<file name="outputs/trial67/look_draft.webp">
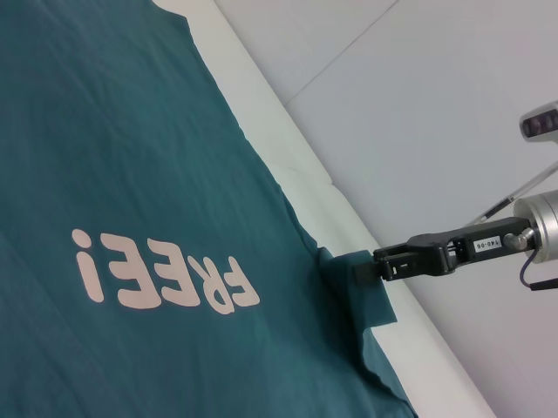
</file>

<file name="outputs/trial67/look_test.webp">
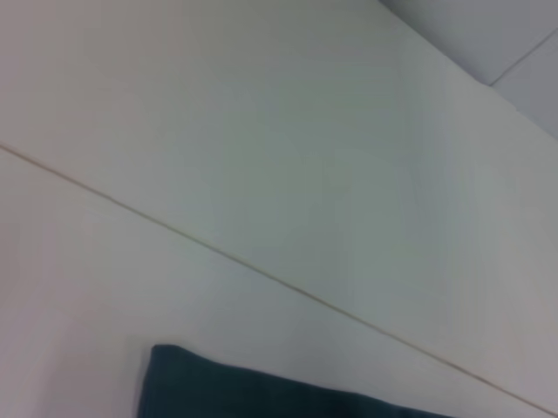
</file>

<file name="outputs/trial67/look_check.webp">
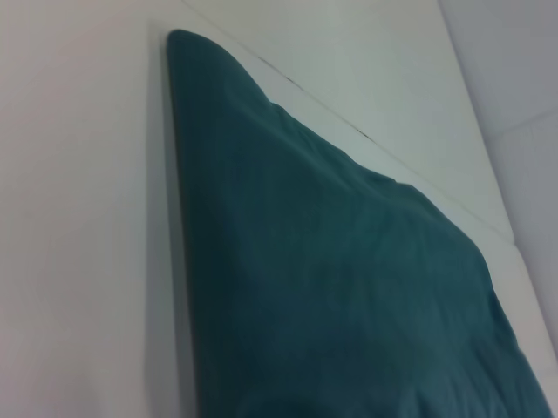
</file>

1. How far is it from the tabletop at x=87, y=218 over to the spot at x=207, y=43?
Just about 15.1 cm.
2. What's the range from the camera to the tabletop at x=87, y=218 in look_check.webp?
The camera is 21.5 cm from the tabletop at x=87, y=218 in look_check.webp.
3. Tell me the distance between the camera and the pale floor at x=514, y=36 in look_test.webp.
Close to 80.1 cm.
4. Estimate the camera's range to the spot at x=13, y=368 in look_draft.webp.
Its depth is about 22.5 cm.
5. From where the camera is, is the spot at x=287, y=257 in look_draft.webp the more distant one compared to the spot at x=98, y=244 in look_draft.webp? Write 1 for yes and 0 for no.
1
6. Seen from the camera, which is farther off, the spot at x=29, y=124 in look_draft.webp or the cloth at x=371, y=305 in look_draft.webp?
That would be the cloth at x=371, y=305 in look_draft.webp.
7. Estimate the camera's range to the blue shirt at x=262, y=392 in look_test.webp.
I'd estimate 28.1 cm.
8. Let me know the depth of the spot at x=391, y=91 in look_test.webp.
61.9 cm, roughly.
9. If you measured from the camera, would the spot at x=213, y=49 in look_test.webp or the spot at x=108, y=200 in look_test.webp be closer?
That would be the spot at x=108, y=200 in look_test.webp.
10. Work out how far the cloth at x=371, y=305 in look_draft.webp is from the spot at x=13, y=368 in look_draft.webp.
The distance is about 34.5 cm.
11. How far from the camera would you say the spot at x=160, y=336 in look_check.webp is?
It's roughly 21.8 cm from the lens.
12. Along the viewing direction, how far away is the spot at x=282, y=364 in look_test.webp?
Around 30.4 cm.
